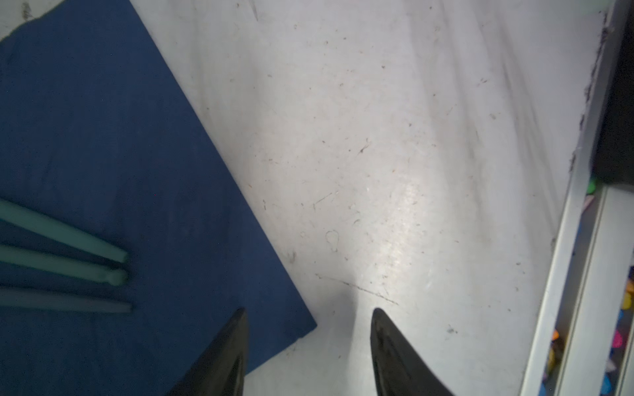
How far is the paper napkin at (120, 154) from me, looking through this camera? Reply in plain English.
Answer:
0.116 m, roughly.
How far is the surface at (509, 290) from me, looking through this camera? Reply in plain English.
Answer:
0.112 m, roughly.
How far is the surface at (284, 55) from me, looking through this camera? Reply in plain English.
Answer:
0.116 m, roughly.
